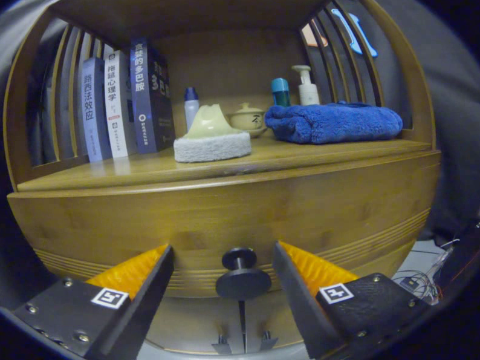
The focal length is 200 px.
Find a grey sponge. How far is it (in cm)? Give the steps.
Location: (219, 147)
Edge pixels: (174, 151), (250, 144)
Size in the image = √((250 − 174)² + (151 − 144)²) = 76 px
Actual size ≈ 6.7 cm
Distance = focal length × actual size ÷ size in the image = 200 × 6.7 ÷ 76 = 17.6 cm
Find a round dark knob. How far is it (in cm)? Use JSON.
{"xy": [243, 284], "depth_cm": 11.1}
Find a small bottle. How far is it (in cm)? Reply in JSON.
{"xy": [190, 97], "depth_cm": 37.5}
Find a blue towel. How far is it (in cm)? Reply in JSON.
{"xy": [340, 121], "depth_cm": 19.0}
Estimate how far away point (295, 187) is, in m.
0.137
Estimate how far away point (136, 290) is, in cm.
7.9
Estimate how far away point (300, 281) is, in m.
0.087
